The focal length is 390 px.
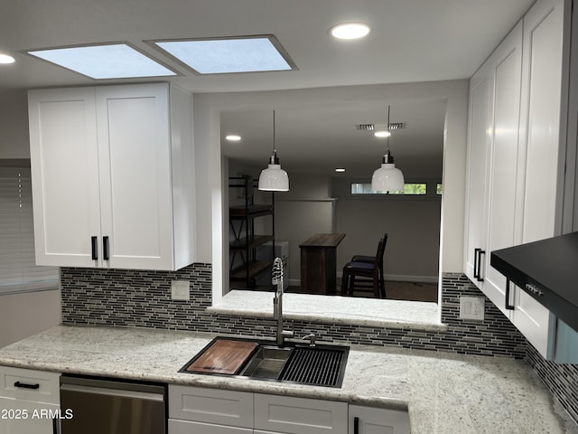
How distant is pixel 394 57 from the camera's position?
164cm

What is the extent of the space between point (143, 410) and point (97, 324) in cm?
90

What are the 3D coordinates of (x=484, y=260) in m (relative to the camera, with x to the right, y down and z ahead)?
(0.81, 0.18, 1.61)

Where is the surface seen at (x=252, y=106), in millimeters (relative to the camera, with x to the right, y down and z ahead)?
(-211, -637, 2240)

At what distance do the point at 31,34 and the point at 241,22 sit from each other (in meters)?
0.78

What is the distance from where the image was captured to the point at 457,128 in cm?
203

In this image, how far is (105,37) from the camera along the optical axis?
1418mm

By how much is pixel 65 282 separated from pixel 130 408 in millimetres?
1111

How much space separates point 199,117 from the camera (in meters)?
2.29

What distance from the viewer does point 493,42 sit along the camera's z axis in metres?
1.46

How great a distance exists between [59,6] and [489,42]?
1482 millimetres

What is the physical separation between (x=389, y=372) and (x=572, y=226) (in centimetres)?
117

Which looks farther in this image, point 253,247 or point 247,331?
point 253,247

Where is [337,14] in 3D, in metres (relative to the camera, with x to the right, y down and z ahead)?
(0.15, -0.64, 1.23)

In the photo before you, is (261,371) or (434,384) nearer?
(434,384)

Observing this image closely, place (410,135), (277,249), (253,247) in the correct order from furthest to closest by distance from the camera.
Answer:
(277,249)
(253,247)
(410,135)

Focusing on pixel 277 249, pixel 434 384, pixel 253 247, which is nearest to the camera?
pixel 434 384

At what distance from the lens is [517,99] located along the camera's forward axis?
1.24 m

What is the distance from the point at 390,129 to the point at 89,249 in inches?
86.9

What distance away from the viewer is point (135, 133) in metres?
2.06

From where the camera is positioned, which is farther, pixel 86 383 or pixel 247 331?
pixel 247 331

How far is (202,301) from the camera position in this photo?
237 centimetres

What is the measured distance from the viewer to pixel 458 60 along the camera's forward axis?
66.0 inches
